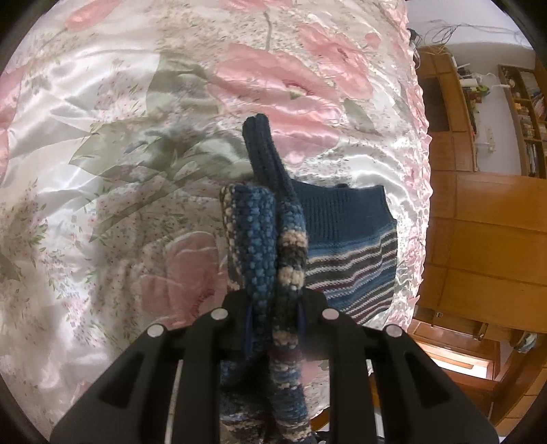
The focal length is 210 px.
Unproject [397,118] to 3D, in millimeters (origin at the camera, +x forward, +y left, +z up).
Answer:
(427, -323, 282)

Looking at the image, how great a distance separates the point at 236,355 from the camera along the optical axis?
0.066m

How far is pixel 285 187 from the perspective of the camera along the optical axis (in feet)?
0.409

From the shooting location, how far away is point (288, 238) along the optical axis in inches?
4.47

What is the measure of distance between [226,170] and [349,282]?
10.63 inches

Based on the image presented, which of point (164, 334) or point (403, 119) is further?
point (403, 119)

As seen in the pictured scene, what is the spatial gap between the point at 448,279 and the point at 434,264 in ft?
0.572

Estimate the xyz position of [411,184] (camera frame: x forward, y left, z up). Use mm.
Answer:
(506, -398, 120)

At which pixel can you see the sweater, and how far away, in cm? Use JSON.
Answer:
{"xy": [356, 239], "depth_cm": 34.6}

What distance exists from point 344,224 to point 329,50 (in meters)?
0.329

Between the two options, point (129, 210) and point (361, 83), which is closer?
point (129, 210)

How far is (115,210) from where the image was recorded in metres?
0.162

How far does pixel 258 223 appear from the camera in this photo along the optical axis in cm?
10.7

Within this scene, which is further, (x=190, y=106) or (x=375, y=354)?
(x=190, y=106)

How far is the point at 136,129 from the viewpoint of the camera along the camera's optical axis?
0.508 ft

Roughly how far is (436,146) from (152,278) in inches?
72.93

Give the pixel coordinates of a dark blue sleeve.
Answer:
(265, 150)

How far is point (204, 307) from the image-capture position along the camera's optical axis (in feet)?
0.775

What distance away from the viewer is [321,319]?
7.8 centimetres
